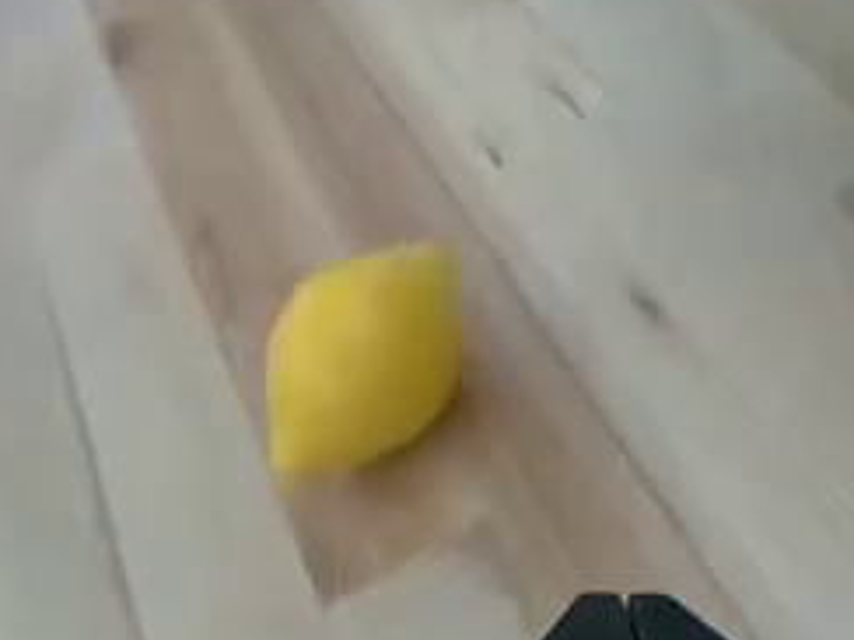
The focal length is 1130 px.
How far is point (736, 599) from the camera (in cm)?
23.2
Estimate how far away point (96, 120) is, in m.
0.397
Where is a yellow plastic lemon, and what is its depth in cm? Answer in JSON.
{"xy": [365, 337], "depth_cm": 25.4}
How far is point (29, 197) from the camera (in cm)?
38.5
